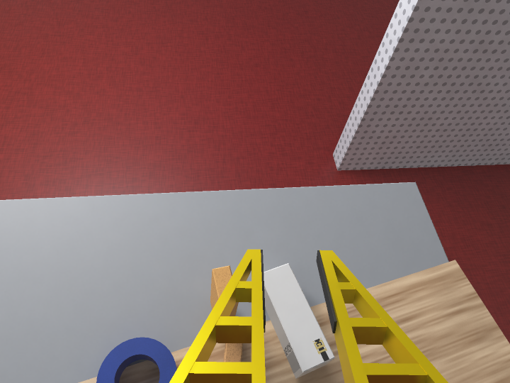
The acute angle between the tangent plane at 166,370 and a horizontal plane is 0°.
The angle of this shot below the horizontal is 56°.
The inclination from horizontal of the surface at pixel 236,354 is 0°.
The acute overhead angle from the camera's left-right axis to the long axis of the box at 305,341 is 67°.
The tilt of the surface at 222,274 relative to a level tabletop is 0°.
